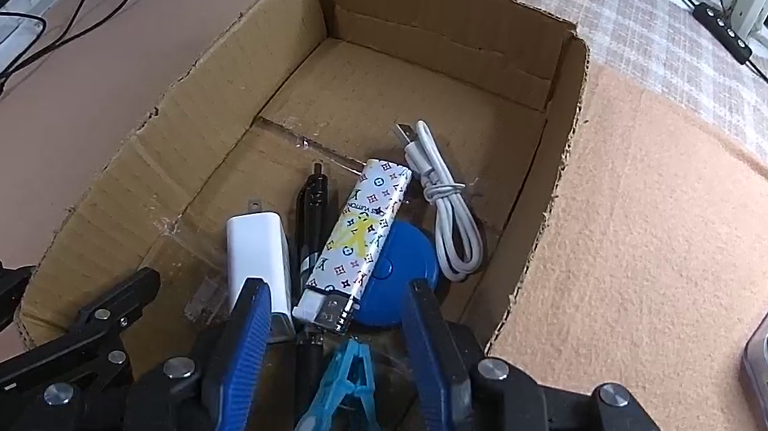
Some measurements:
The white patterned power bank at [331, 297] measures 2cm across.
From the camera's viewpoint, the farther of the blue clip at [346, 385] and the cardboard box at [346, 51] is the cardboard box.
